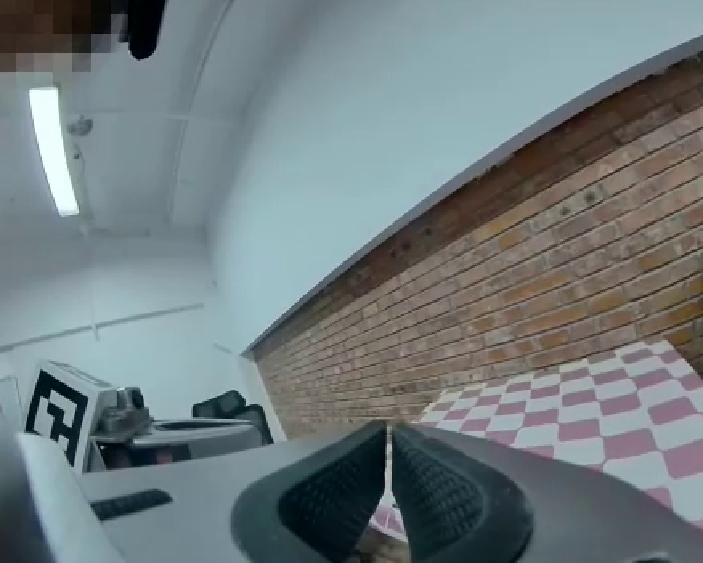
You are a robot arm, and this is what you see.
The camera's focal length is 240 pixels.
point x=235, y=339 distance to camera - 103 inches
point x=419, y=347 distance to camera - 39 inches
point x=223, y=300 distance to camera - 107 inches
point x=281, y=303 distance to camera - 63 inches
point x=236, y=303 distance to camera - 92 inches
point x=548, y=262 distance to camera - 23 inches
